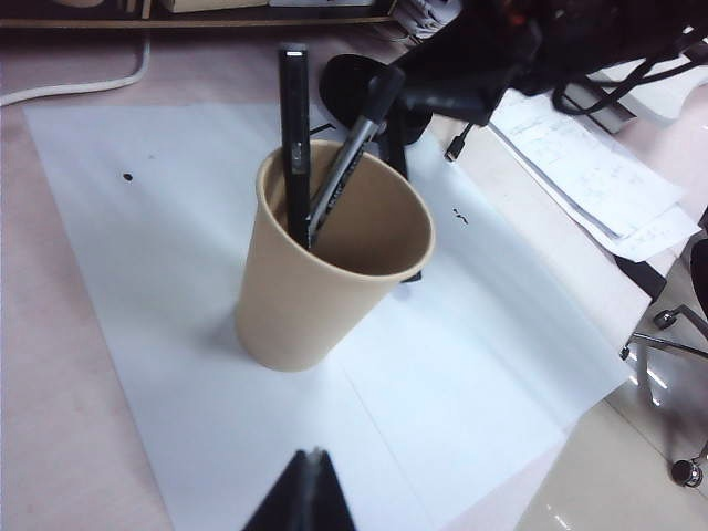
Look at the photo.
**What's the sideways correction so the jaws line up with the cup at (301, 301)? Answer in mm. No need to be exact. Leave out the unit. Use signs: + is right.**
-16

**How much reach is still needed along the approach axis to get level with the cup at (301, 301)? Answer in mm. No need to be exact. Leave out the unit.**
100

